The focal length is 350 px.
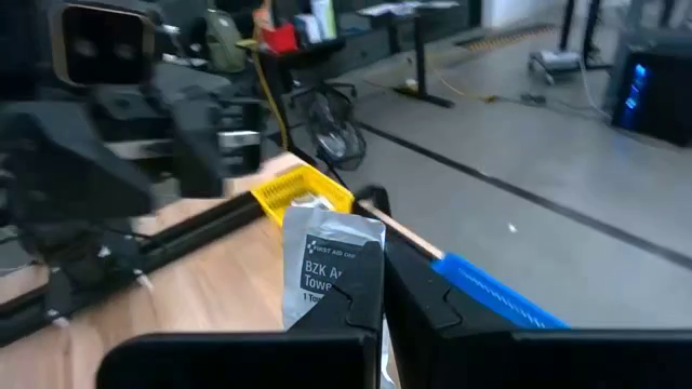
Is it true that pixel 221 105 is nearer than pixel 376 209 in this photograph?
Yes

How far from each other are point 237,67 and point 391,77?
174.0 cm

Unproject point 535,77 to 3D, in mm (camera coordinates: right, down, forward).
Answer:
(1769, -1142, 3357)

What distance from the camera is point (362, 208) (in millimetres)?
568

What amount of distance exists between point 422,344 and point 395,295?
0.74 inches

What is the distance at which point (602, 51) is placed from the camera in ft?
10.244

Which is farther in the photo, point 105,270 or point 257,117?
point 105,270

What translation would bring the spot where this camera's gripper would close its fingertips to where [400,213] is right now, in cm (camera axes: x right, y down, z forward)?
(25.6, 8.1, 183.7)

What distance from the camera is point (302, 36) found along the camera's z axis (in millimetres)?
2191

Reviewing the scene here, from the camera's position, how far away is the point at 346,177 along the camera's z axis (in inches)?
91.84

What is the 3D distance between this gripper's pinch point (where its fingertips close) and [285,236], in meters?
0.038

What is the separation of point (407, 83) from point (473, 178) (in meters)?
1.836

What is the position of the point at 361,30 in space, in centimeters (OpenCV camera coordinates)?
(6.4, -115.6, 244.7)

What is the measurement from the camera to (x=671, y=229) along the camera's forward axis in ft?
5.183

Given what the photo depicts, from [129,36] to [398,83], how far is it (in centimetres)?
368.8

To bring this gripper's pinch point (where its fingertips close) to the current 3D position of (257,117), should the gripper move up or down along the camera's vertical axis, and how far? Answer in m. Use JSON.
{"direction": "up", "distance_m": 0.076}

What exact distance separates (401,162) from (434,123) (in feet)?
2.127

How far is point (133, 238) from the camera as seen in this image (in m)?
0.573

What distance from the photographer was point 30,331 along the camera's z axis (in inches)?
18.46

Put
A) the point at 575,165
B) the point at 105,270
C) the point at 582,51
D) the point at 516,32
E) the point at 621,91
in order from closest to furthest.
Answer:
1. the point at 105,270
2. the point at 575,165
3. the point at 621,91
4. the point at 582,51
5. the point at 516,32

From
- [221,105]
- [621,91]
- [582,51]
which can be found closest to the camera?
[221,105]

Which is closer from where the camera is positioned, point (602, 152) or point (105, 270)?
point (105, 270)

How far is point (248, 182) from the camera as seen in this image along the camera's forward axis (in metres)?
0.716

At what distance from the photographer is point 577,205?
1798mm

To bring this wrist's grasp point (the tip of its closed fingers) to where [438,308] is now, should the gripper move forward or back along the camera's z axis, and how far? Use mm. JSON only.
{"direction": "back", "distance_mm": 45}

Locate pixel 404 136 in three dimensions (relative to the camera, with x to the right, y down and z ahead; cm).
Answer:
(40.7, -45.7, 272.3)

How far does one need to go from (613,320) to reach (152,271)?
4.921ft
